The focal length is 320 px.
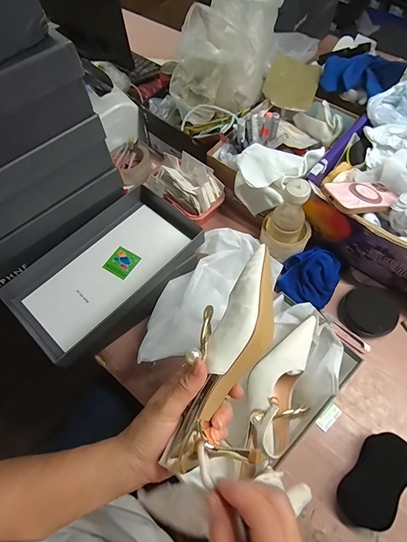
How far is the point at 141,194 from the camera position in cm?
60.0

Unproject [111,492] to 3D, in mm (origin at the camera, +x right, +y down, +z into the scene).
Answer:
(-85, 204, 291)

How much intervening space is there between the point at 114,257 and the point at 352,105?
2.026 feet

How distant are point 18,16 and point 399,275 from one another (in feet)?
2.101

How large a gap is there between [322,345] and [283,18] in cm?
79.0

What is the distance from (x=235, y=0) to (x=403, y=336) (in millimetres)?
698

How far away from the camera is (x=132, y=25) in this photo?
0.924 m

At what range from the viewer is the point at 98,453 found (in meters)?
0.302

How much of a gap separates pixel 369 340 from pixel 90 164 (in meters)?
0.554

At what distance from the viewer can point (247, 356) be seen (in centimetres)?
31.3

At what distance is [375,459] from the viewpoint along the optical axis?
0.458m

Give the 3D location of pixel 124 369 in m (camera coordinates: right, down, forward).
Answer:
(-0.137, 0.172, 0.552)

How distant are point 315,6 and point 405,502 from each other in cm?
120.4

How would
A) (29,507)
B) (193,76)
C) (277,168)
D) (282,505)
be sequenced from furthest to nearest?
(193,76) → (277,168) → (29,507) → (282,505)

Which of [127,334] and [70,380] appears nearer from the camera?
[127,334]

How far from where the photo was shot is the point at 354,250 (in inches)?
23.13

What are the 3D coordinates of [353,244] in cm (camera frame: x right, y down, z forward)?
(27.4, -4.9, 57.8)

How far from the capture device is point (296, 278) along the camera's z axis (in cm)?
59.7

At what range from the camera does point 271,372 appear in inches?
17.70

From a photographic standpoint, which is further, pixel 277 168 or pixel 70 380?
pixel 70 380

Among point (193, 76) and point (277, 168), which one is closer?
point (277, 168)

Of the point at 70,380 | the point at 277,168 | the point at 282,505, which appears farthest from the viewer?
the point at 70,380

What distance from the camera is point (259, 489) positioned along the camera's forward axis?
0.235 m
